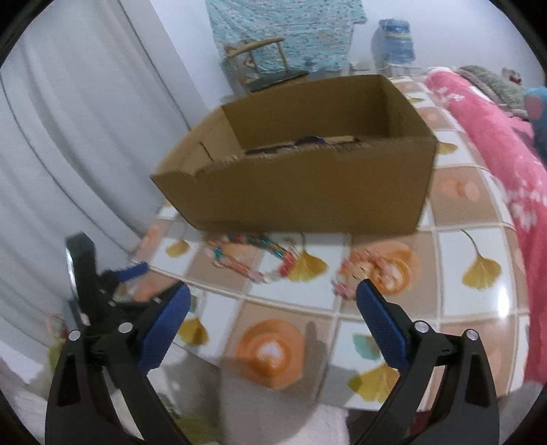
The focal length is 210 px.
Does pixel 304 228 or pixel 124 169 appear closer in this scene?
pixel 304 228

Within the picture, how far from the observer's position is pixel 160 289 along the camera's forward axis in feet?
0.91

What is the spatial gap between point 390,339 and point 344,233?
17.4 centimetres

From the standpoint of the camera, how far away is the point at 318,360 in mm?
158

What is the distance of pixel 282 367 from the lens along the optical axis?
0.539ft

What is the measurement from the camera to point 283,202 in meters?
0.22

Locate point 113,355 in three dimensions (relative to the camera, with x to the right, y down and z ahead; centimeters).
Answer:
(-5.3, 4.3, 4.5)

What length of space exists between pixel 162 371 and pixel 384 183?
0.33 metres

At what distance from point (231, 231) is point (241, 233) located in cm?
1.7

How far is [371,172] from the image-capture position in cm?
15.7

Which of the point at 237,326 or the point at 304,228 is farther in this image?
the point at 304,228

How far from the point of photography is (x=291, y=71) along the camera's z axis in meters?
1.22

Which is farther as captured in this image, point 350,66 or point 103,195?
point 350,66

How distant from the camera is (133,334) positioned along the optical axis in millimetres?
59

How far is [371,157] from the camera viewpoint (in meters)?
0.15

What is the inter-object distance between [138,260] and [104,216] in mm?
1023

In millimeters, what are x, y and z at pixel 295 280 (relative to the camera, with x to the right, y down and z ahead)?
(26, 58, 220)
